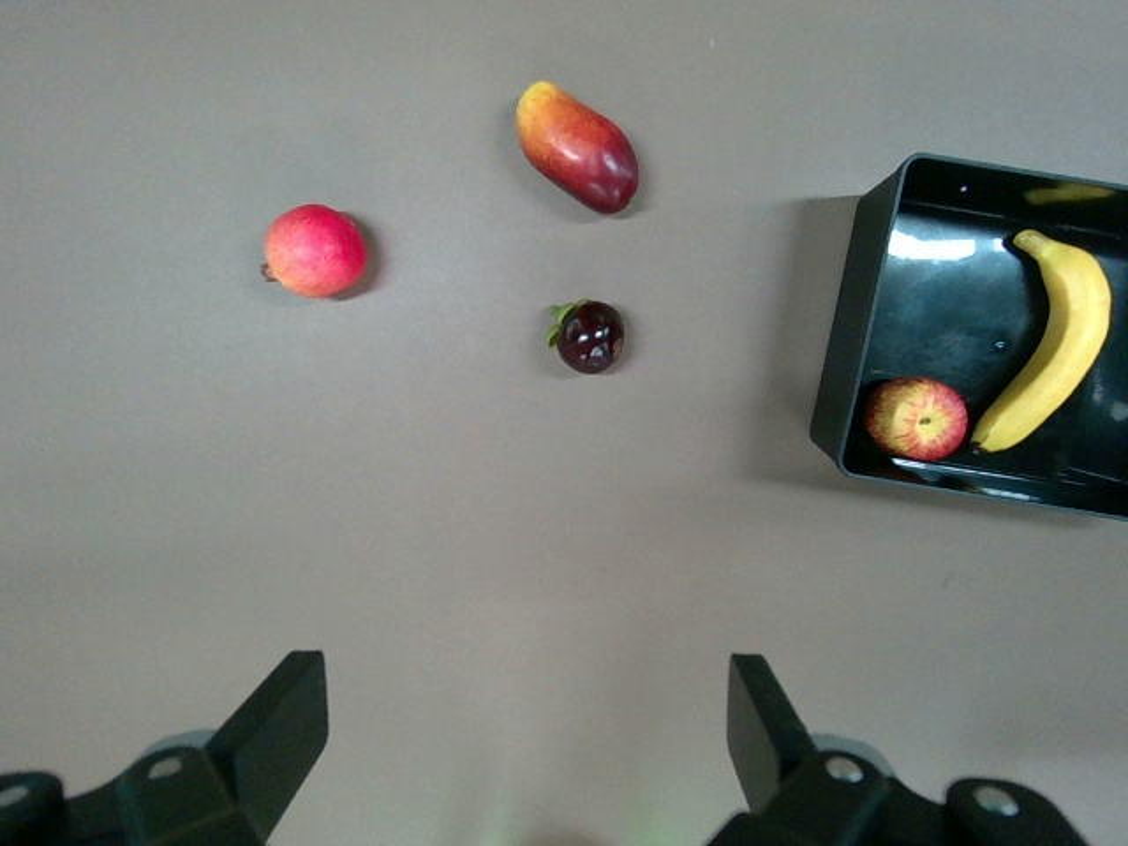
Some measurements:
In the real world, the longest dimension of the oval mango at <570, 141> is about 11.4 cm.
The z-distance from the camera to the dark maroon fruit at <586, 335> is 56.3 cm.
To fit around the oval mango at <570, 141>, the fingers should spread 6.2 cm.
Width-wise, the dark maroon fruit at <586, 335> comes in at 6.3 cm.
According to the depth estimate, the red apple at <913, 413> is 55.0 cm from the camera.
